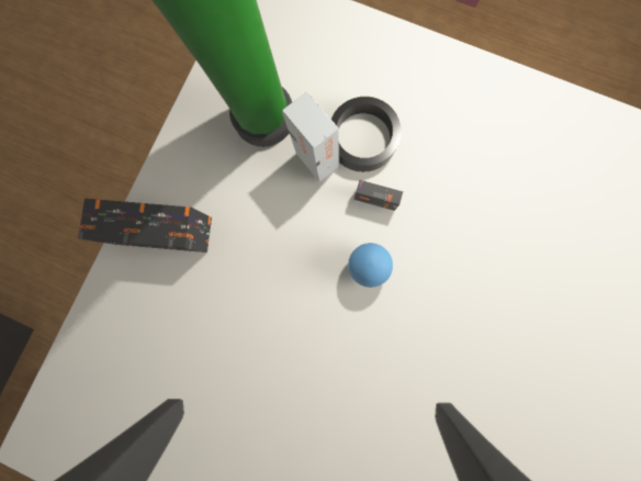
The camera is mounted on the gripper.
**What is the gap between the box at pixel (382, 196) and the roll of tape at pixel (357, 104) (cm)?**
2.3

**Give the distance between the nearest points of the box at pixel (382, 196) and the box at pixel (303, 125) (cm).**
4.0

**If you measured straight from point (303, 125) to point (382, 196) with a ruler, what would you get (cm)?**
13.0

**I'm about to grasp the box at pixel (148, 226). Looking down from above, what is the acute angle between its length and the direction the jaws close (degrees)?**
4

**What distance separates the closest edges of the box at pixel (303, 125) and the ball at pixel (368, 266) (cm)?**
10.8

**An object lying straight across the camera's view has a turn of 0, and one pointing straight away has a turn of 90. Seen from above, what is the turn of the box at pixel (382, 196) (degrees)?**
16

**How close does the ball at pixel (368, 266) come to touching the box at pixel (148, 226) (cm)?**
19.5

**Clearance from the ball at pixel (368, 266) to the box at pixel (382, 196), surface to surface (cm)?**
5.6

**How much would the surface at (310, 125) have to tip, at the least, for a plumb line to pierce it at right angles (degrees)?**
0

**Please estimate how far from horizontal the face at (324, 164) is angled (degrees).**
90

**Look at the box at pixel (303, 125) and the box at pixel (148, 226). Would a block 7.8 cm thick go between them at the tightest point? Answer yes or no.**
Yes.

